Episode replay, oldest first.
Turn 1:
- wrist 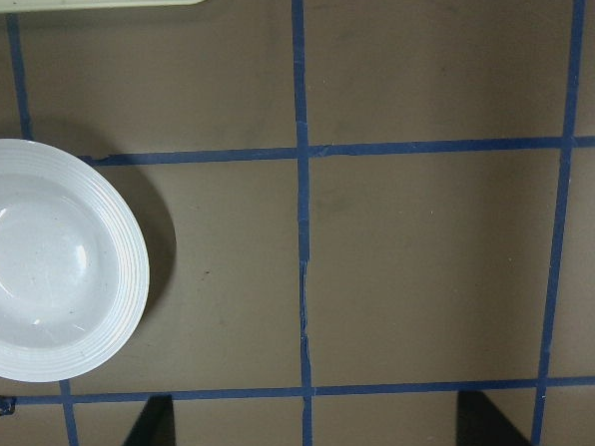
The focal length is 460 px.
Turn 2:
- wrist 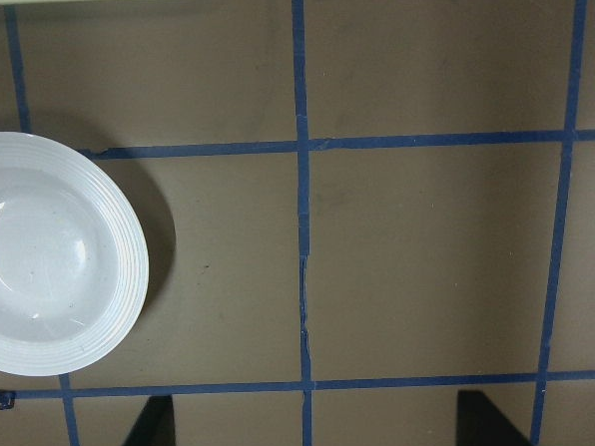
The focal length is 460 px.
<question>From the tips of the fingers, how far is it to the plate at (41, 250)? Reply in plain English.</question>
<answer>Something like 360 millimetres.</answer>
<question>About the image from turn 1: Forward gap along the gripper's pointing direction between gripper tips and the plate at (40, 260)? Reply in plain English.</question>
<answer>Estimated 276 millimetres.</answer>
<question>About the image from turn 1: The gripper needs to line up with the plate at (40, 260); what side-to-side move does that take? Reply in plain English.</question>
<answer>Around 236 millimetres to the left.</answer>
